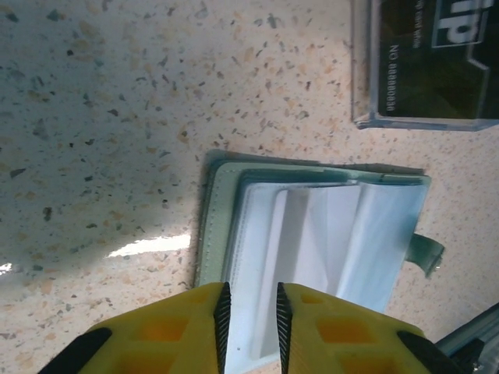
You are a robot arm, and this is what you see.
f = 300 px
What would it take, sideways and vertically, for the arm to point at the credit cards @ column 436, row 62? Answer: Right by 2.8 inches / up by 2.5 inches.
